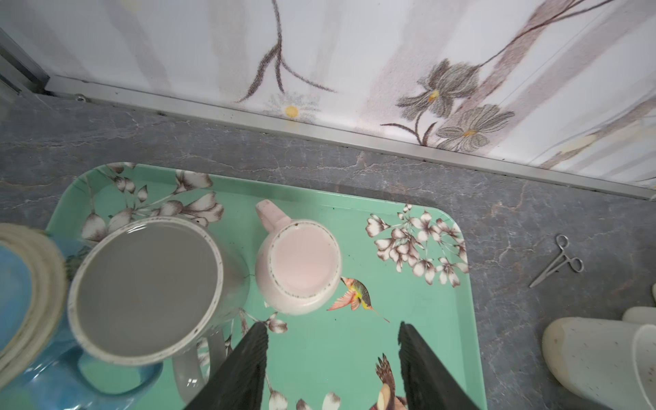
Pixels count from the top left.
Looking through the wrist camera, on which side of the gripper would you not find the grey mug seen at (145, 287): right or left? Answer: right
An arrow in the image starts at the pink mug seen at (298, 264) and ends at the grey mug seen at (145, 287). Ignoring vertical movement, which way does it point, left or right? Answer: left
